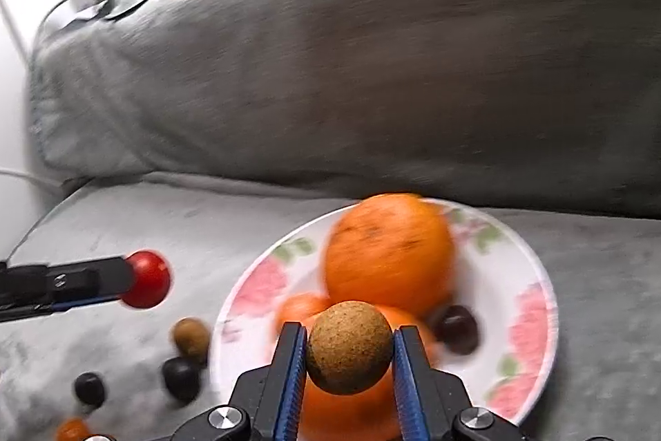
Query: An arrow drawn on the photo from the brown fruit at pixel (351,334) to the red tomato at pixel (152,271) points which way horizontally, left or right?
Result: left
Query: If the camera swivels sideways, in which direction, left or right, does the cushion at pixel (516,56) get centred before it is lost?
Result: right
Query: Would taping a card over the right half of the image leave the floral plate at pixel (505,287) mostly uncovered?
Result: no
